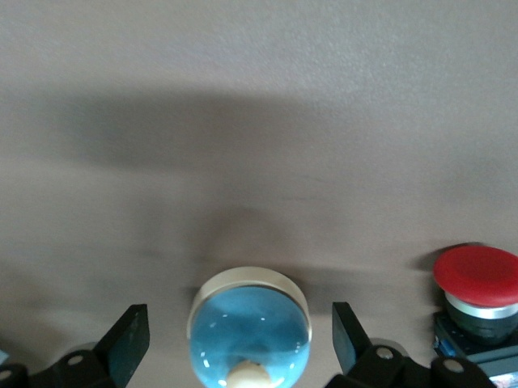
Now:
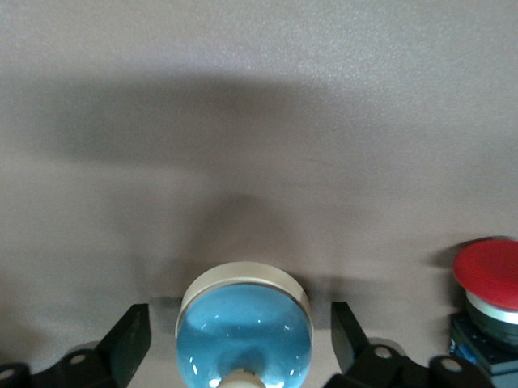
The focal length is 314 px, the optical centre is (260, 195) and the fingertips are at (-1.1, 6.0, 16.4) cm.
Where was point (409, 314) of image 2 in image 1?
[397, 313]
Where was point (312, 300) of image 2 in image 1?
[308, 299]
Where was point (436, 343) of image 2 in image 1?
[422, 339]
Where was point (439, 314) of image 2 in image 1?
[424, 312]
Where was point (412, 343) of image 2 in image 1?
[400, 340]
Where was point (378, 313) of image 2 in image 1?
[369, 312]
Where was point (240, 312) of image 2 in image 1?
[246, 311]
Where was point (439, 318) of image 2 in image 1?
[424, 316]
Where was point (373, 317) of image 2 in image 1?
[364, 316]
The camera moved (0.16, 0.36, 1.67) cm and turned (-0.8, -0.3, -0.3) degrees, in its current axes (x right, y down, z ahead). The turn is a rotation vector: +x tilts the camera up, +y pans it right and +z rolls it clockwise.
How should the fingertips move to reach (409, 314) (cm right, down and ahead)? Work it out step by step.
In image 1: (397, 313)
Lens distortion: small, but the point shifts too little to triangulate reliably
Depth by eye ≈ 14.5 cm
Right of the camera ≈ 7.0 cm
Down from the camera ≈ 5.6 cm
Offset = (right, down, depth) - fingertips = (7.0, 5.6, 14.5) - (-1.1, 6.0, 16.4) = (8.1, -0.4, -1.9) cm
Between the fingers? no
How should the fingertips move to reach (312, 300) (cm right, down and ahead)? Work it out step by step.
In image 1: (308, 299)
Lens distortion: small
With the camera's turn undone = (308, 299) rotated by (0.8, 0.3, 0.3) degrees = (309, 294)
Disparity in y = 294 - 300 = -6 px, too small to triangulate
Depth by eye ≈ 14.4 cm
Right of the camera = (x - centre x) * depth / focal length = (312 - 260) * 14.4 / 314 = 2.4 cm
Down from the camera = (y - centre y) * depth / focal length = (300 - 195) * 14.4 / 314 = 4.8 cm
Offset = (right, down, depth) - fingertips = (2.4, 4.8, 14.4) - (-1.1, 6.0, 16.4) = (3.5, -1.2, -2.0) cm
Between the fingers? maybe
